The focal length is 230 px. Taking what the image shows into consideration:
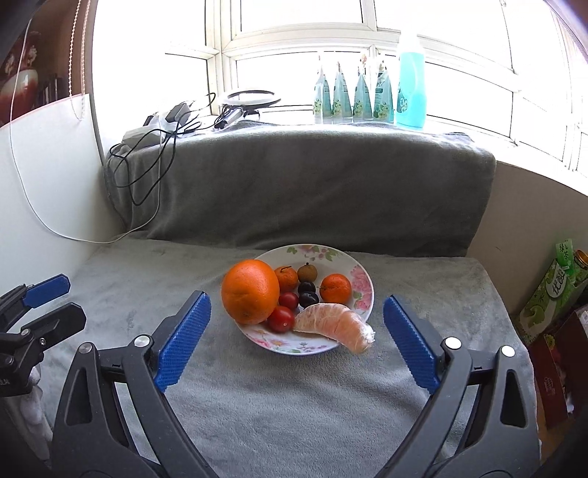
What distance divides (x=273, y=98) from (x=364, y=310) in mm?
792

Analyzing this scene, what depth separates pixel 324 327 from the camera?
0.744ft

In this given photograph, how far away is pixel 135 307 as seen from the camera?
281 millimetres

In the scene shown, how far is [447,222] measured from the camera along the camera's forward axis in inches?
12.75

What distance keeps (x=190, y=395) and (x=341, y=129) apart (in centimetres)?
40.1

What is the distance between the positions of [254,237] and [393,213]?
0.25 meters

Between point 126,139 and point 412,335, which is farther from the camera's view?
point 126,139

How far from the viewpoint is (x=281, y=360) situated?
0.22m

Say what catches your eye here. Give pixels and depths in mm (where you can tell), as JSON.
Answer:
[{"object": "white panel", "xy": [44, 177]}, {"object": "power adapter", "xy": [147, 135], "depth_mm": 380}, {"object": "floral plate", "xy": [362, 279], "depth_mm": 283}, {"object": "peeled pomelo segment", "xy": [332, 325], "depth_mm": 220}, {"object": "grey blanket", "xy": [294, 397], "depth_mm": 185}]

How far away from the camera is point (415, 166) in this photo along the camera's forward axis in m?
0.29

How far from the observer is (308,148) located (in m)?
0.32

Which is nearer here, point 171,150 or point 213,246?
point 171,150

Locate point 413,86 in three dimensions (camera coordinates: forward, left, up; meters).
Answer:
(0.454, -0.317, 0.390)

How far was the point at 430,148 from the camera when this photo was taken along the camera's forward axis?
0.911ft

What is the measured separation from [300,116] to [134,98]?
64.4 cm

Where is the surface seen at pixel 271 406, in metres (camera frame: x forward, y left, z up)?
(0.174, 0.024, -0.172)

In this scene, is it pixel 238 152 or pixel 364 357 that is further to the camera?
pixel 238 152

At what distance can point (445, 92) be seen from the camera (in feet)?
2.56
